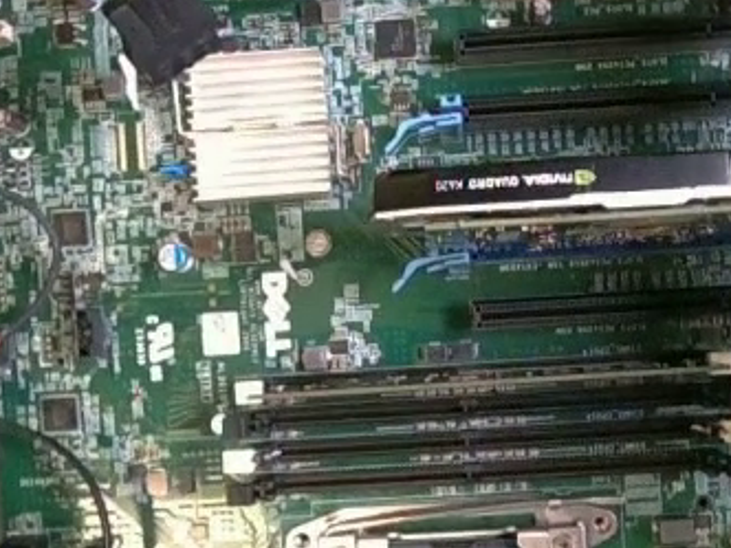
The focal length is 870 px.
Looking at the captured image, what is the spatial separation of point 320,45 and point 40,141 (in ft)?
0.30

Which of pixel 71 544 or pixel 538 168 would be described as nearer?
pixel 538 168

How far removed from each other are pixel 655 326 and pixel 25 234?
199 millimetres

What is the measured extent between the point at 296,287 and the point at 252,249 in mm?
18

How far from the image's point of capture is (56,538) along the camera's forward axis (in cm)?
27.3

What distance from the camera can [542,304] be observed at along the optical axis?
256 millimetres

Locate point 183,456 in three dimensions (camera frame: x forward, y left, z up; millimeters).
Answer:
(272, 57, -58)

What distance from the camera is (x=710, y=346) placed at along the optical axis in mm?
263

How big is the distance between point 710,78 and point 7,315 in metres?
0.23

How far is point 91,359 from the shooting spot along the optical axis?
0.895 feet

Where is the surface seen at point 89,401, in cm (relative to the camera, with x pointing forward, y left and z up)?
(27.5, 8.7, -4.1)

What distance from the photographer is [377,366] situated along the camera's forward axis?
0.27m

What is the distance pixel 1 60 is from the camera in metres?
0.28

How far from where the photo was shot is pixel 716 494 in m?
0.26

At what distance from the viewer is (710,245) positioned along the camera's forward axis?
26.2 cm

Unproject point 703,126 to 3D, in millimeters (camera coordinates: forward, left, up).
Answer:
(266, -104, 45)

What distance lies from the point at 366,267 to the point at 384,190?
6.8 cm

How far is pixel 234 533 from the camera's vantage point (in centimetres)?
27.0

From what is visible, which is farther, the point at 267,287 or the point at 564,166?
the point at 267,287

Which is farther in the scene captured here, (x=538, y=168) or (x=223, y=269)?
(x=223, y=269)

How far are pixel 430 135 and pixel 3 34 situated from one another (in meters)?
0.14
